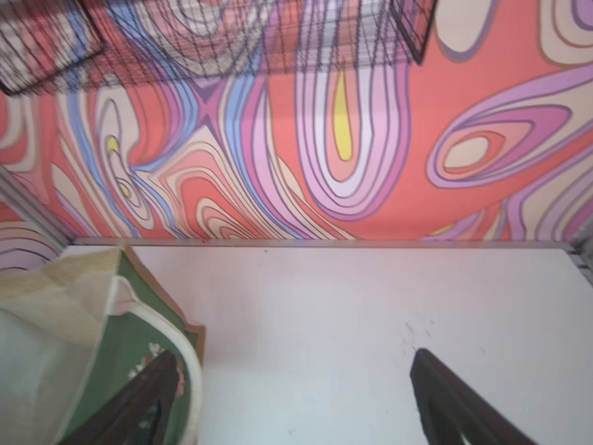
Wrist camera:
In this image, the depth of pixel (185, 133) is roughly forty-five centimetres.
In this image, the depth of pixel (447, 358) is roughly thirty-nine centimetres.
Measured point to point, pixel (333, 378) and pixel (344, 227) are twenty-seven centimetres apart.
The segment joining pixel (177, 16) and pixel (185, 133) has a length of sixteen centimetres.
